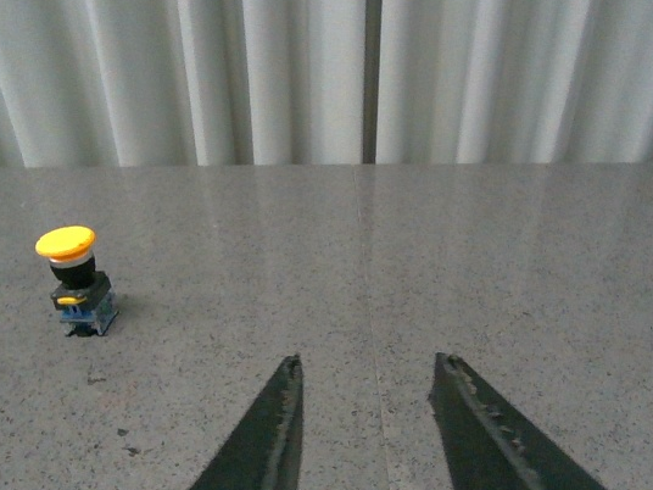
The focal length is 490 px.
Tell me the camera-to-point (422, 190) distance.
about 61.3cm
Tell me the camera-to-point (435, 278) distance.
about 43.3cm
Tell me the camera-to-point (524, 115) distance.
about 71.4cm
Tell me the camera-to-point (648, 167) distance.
about 68.7cm
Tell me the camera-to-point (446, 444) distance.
about 9.0cm
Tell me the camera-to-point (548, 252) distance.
about 47.5cm
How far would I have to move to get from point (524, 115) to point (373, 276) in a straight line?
about 43.0cm
